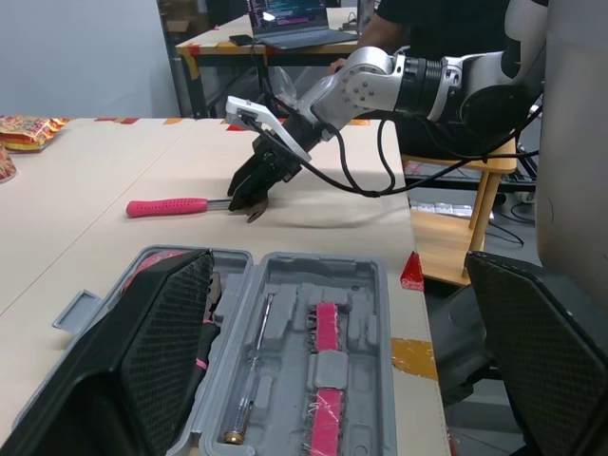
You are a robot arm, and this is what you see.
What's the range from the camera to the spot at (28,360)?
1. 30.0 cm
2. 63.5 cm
1. 30.0 cm
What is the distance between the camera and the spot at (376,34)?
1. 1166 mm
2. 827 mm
2. 827 mm
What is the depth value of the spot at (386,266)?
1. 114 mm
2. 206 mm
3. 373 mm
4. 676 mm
3. 373 mm
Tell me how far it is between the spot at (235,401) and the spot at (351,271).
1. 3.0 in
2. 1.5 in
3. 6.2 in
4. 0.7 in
3. 6.2 in
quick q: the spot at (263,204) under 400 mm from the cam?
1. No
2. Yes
1. No
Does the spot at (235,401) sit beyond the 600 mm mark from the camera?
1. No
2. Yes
1. No
